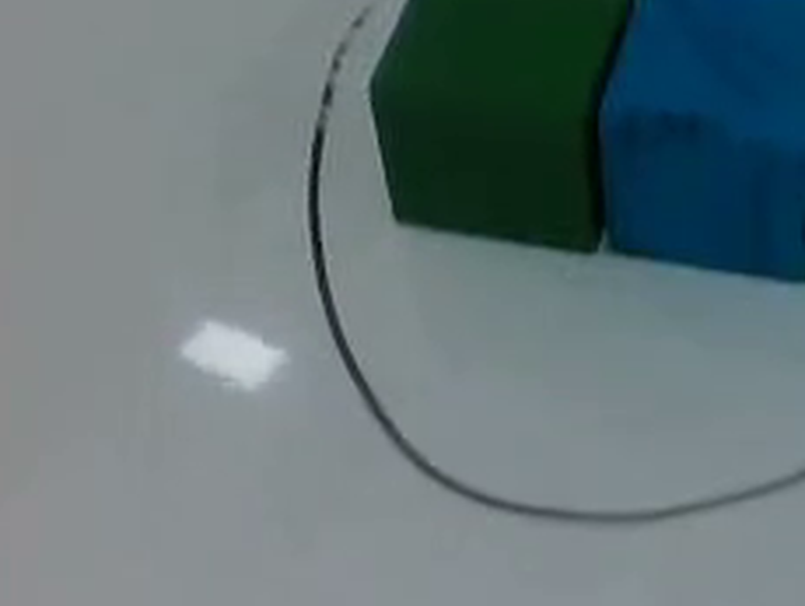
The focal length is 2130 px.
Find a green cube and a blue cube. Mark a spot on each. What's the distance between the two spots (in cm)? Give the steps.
Green cube: pixel (488, 82), depth ≈ 46.4 cm
Blue cube: pixel (729, 82), depth ≈ 46.0 cm
Difference across the image ≈ 5.3 cm
Depth difference = 46.4 − 46.0 = 0.4 cm
Distance = √(difference across the image² + depth difference²) = √(5.3² + 0.4²) = 5.3 cm
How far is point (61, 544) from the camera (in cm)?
45.1
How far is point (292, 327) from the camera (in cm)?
48.6
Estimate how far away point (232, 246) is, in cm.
50.2
